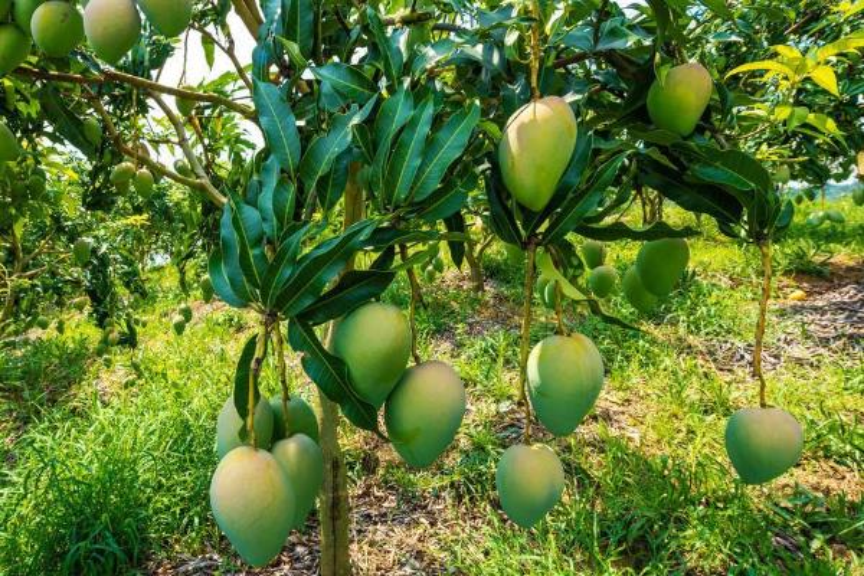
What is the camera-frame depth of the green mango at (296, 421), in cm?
75.7
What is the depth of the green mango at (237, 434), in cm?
70.1
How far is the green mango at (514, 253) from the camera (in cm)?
111.1
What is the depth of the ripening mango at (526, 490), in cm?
79.9
